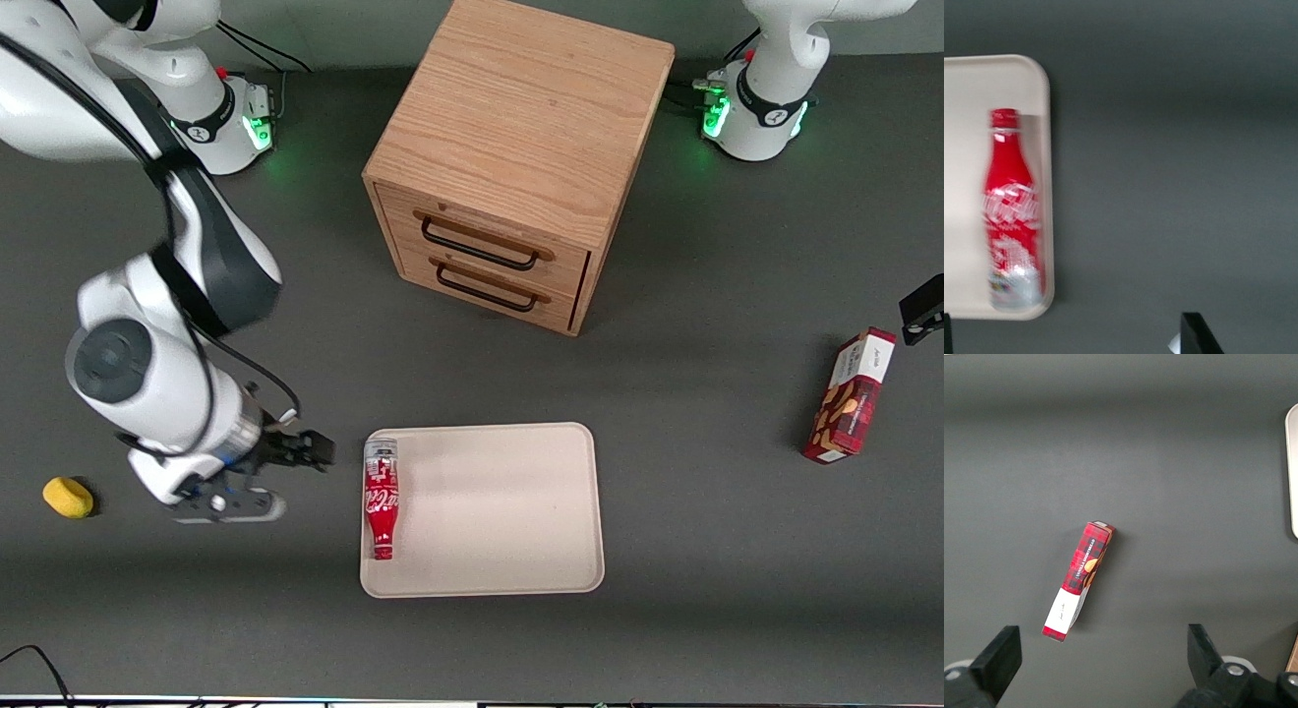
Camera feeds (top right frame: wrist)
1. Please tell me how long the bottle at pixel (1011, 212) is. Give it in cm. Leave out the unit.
19.2
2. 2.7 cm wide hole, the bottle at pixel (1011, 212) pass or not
no
